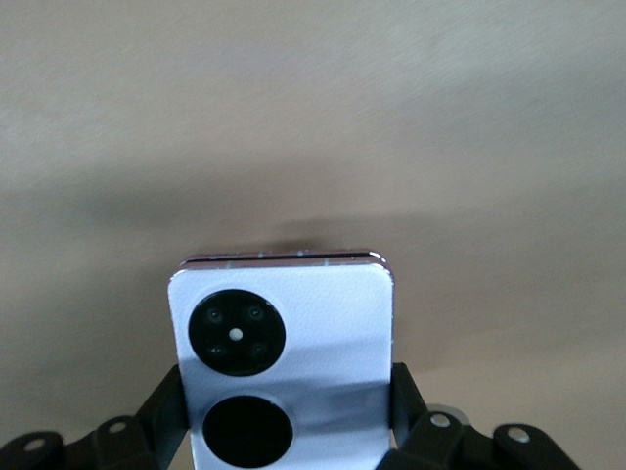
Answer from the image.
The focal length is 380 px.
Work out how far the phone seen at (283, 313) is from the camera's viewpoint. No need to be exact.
12 cm
